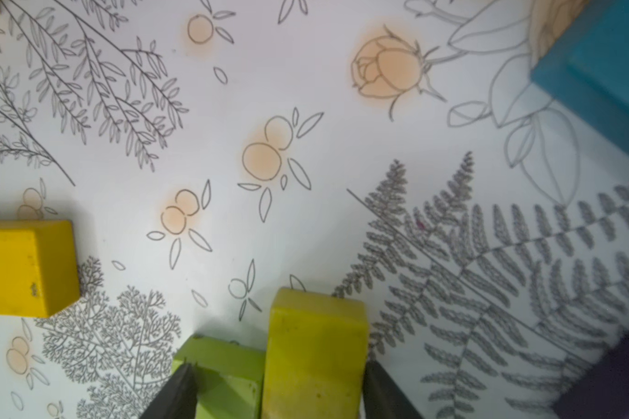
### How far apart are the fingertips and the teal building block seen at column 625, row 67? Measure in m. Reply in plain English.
It's 0.112 meters.

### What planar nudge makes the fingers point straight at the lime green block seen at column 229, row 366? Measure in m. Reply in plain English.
The offset is 0.015 meters to the left and 0.002 meters up.

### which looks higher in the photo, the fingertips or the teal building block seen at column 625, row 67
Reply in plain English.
The teal building block seen at column 625, row 67 is higher in the photo.

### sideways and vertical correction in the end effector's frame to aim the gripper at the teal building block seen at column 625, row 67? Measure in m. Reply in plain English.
The sideways and vertical offset from the gripper's axis to the teal building block seen at column 625, row 67 is 0.075 meters to the right and 0.083 meters up.

